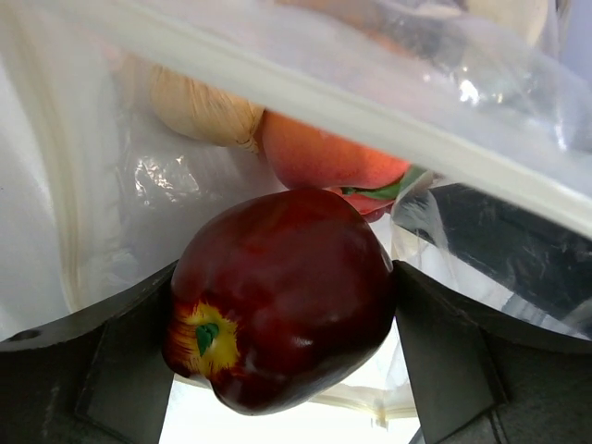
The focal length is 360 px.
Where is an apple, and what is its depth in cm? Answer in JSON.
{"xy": [282, 305], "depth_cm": 9.4}
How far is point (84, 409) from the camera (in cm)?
7.2
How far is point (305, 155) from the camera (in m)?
0.135
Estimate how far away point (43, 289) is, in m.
0.120
